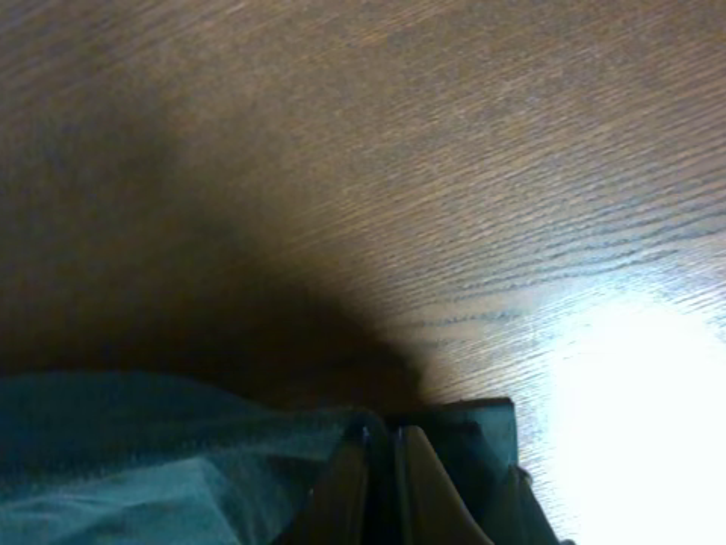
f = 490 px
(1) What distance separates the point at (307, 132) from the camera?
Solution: 213 millimetres
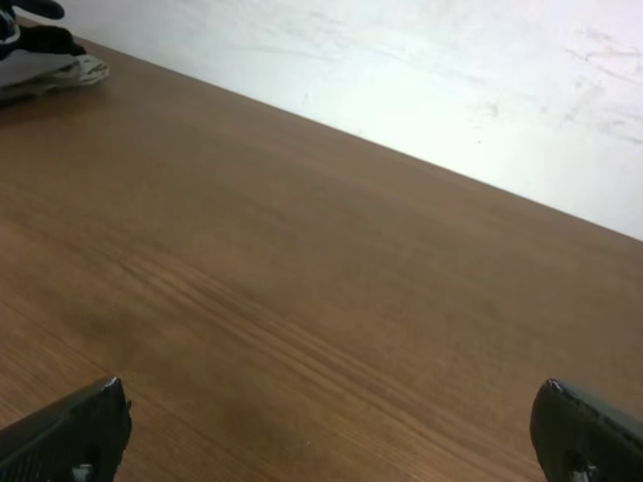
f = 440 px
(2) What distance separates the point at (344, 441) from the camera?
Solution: 261 millimetres
